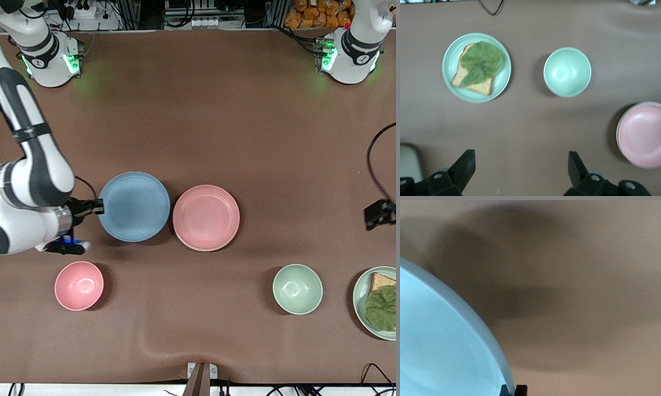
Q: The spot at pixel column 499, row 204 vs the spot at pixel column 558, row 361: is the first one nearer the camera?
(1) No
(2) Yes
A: (2)
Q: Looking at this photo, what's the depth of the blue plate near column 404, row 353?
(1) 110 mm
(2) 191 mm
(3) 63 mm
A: (2)
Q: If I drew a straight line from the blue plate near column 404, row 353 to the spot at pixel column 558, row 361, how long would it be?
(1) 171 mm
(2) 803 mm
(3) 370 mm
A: (1)
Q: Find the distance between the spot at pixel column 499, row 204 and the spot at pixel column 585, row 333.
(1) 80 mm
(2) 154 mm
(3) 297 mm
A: (2)
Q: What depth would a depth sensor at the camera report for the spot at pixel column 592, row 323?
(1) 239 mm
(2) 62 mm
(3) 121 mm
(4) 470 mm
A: (1)
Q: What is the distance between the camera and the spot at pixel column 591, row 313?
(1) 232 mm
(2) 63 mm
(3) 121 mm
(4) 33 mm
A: (1)
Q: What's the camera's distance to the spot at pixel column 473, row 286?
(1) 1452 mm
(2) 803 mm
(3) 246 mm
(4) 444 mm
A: (3)
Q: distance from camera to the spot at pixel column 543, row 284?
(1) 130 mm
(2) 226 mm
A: (2)
